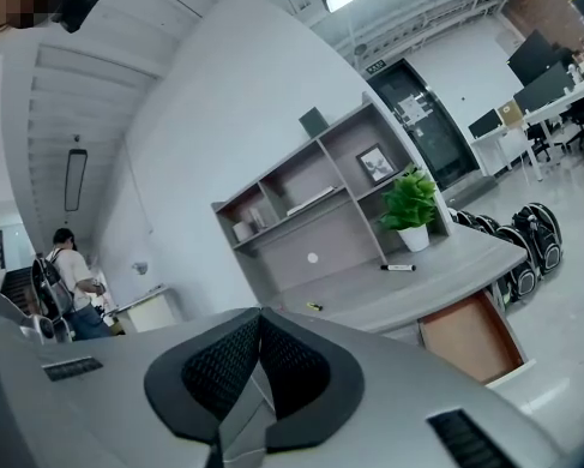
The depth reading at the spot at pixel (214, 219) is 106.5 centimeters.
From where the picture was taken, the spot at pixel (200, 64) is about 86.1 centimeters away.
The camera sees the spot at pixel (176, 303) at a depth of 144.5 centimeters.
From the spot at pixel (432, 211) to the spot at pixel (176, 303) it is 190.7 centimeters.
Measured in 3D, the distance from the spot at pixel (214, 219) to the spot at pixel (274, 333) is 109.2 centimeters.
